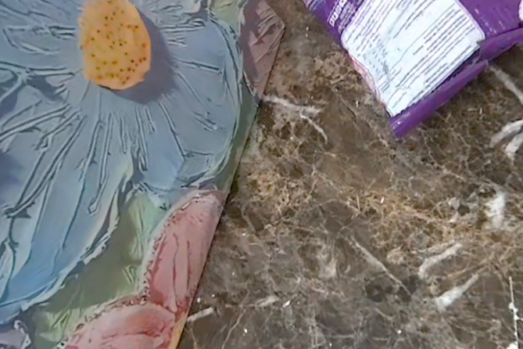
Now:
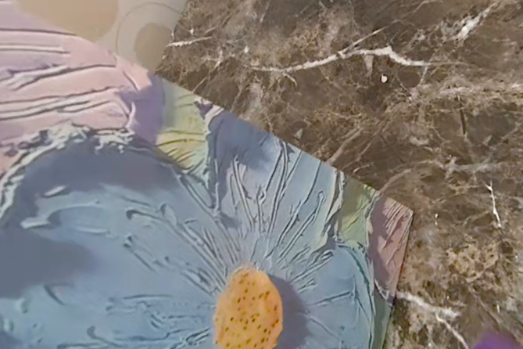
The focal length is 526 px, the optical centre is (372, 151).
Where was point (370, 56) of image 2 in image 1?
out of view
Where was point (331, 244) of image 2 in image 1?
[203, 14]
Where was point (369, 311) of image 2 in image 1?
[236, 97]
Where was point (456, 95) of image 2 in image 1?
out of view
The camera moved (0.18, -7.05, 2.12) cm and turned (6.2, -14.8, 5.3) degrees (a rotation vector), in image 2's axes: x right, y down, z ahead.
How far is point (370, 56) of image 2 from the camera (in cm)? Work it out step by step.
In image 1: out of view, so can't triangulate
Depth: about 39.3 cm
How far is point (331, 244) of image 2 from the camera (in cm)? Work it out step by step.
In image 1: (203, 14)
Lens distortion: small, but non-square pixels can throw off triangulation
Depth: about 25.0 cm
